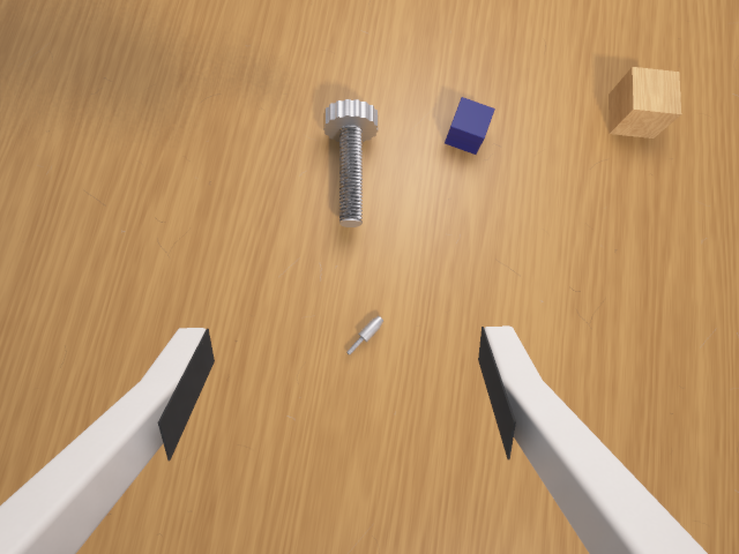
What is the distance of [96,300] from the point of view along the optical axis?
427 mm

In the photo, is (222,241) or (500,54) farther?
(500,54)

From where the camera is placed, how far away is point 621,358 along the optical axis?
1.424ft

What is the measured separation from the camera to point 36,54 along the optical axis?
0.478 m

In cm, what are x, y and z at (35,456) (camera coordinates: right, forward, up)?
(-25.9, 39.7, -13.9)

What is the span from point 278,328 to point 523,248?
0.224 m

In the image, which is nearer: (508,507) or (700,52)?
(508,507)

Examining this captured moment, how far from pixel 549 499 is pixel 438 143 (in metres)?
0.316

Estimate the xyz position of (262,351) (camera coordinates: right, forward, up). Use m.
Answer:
(-0.088, 0.423, -0.061)

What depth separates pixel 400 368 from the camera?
42.4 centimetres

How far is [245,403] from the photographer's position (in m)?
0.413

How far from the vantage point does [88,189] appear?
44.9 centimetres

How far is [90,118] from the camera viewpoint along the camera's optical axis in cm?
46.5

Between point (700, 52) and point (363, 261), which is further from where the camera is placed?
point (700, 52)

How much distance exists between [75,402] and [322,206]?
256 millimetres

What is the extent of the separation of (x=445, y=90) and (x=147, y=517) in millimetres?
444

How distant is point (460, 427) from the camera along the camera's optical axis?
16.36 inches
